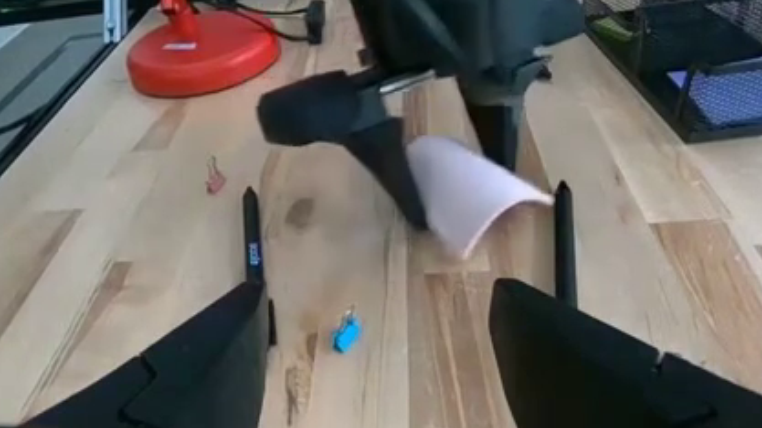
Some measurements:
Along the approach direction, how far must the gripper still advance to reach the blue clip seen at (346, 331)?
0.153 metres
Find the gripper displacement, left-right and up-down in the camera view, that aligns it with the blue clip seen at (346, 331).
Left 0.007 metres and down 0.106 metres
